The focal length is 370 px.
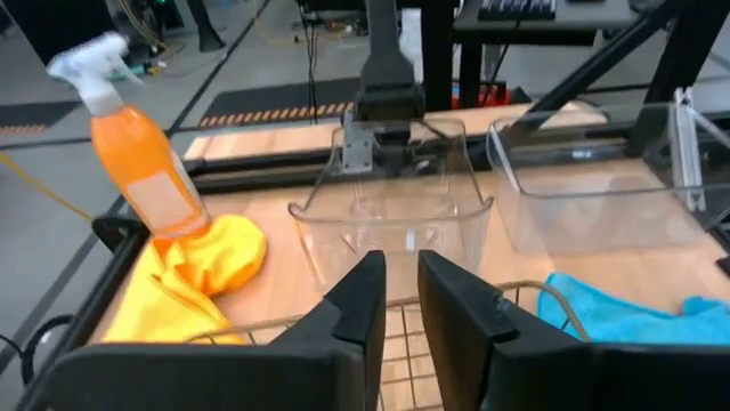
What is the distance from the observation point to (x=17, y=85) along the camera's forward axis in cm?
365.7

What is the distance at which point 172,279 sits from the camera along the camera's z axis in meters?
0.41

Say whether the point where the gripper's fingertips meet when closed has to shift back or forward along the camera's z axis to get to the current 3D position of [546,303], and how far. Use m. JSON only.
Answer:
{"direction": "forward", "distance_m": 0.271}

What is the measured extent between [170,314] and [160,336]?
2.3cm

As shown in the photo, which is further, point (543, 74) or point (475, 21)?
point (543, 74)

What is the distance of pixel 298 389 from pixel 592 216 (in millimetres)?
459

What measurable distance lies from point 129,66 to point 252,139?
151.80 inches

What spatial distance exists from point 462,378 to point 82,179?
288.9 cm

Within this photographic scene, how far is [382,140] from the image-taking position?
1.687 ft

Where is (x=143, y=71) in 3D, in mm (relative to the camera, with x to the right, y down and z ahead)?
(-2176, -1331, 3541)

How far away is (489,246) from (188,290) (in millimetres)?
355

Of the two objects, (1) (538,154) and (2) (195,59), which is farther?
(2) (195,59)

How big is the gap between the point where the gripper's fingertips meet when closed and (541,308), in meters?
0.33

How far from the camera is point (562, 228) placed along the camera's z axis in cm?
43.2

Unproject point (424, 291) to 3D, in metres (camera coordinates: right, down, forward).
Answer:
(0.015, 0.022, 0.097)

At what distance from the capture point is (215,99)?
2.87 meters

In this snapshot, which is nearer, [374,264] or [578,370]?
[578,370]

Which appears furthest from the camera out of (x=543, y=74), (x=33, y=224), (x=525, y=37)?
(x=543, y=74)

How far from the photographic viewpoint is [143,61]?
3.74 metres

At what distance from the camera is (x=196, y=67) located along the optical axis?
135.25 inches

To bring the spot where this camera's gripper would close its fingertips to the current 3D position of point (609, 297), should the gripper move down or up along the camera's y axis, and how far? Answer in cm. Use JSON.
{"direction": "down", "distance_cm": 7.0}

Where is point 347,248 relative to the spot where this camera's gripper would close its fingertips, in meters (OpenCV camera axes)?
(-0.031, 0.021, 0.269)

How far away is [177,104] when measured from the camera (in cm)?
290.6

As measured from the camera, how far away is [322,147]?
2.125 feet

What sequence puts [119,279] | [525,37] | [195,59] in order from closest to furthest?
[119,279], [525,37], [195,59]

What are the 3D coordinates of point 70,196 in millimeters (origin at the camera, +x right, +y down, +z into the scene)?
(-1782, -72, 2186)

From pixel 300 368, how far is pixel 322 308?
36 mm
